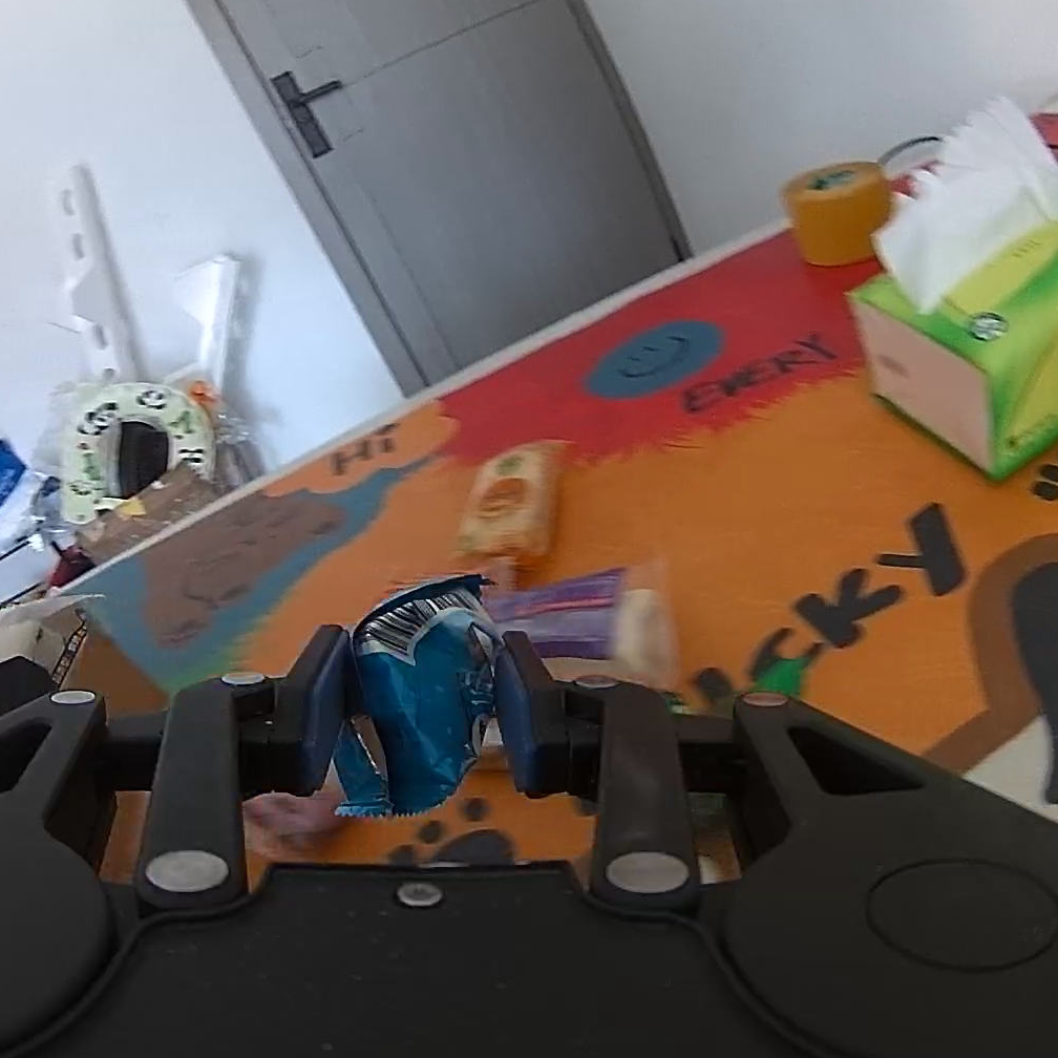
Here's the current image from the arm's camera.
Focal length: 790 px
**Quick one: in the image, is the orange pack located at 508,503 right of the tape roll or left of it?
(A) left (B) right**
A

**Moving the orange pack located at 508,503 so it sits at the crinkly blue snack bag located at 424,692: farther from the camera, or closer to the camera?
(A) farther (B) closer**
B

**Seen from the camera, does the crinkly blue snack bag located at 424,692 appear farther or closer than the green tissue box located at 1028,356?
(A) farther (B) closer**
B

